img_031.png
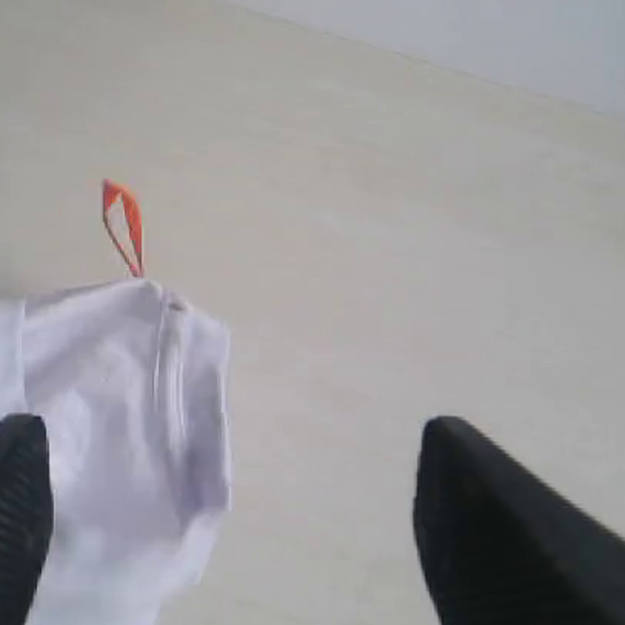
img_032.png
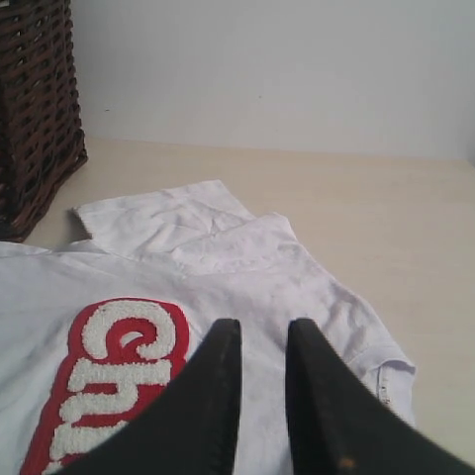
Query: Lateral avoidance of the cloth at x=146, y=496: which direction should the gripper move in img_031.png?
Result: Right
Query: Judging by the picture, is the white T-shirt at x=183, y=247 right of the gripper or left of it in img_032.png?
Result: Left
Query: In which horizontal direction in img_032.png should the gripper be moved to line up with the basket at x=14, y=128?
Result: Left
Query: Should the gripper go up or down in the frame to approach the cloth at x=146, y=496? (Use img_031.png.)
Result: Down
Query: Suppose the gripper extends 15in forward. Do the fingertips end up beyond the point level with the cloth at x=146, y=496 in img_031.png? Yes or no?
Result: Yes
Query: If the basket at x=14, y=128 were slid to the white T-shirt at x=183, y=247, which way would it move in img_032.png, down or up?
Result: Down
